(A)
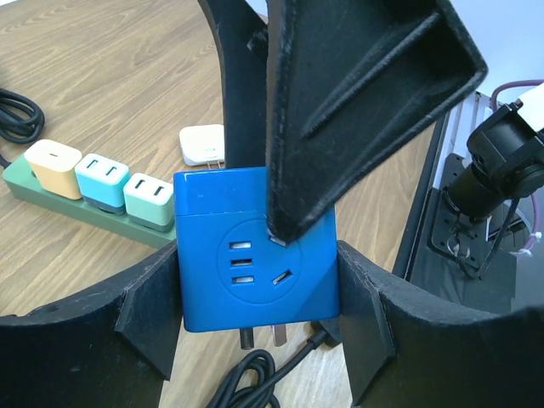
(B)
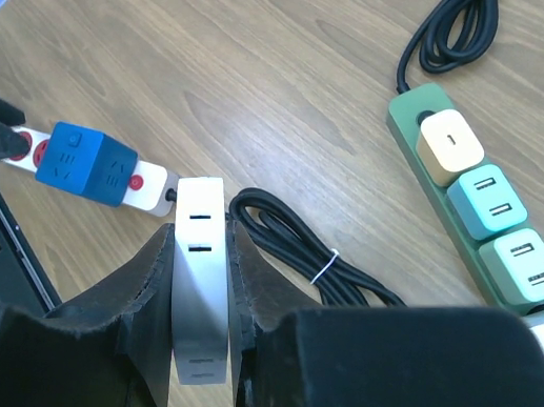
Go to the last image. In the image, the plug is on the right.
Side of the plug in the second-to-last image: left.
